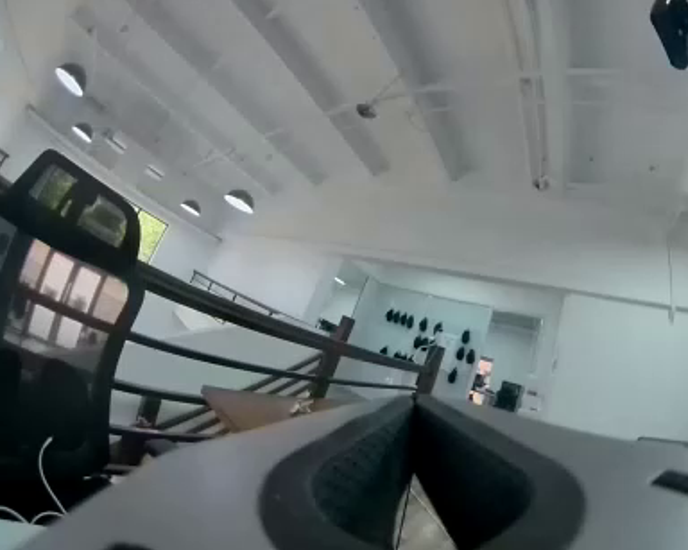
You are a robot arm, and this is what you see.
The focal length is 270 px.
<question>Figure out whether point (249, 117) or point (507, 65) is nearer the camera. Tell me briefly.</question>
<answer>For point (507, 65) versus point (249, 117), closer to the camera is point (507, 65).</answer>
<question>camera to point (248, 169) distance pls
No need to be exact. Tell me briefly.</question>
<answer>Point (248, 169) appears at a camera distance of 550 cm.</answer>
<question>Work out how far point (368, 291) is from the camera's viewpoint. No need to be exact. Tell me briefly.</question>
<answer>The estimated depth of point (368, 291) from the camera is 568 cm.</answer>
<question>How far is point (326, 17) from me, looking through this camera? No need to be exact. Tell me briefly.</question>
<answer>Seen from the camera, point (326, 17) lies at a depth of 220 cm.</answer>
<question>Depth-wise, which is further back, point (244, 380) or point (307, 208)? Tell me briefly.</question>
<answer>Between point (244, 380) and point (307, 208), the one lying at greater depth is point (307, 208).</answer>
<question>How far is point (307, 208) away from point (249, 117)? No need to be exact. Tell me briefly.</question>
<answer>Taking depth into account, point (307, 208) and point (249, 117) are 198 cm apart.</answer>
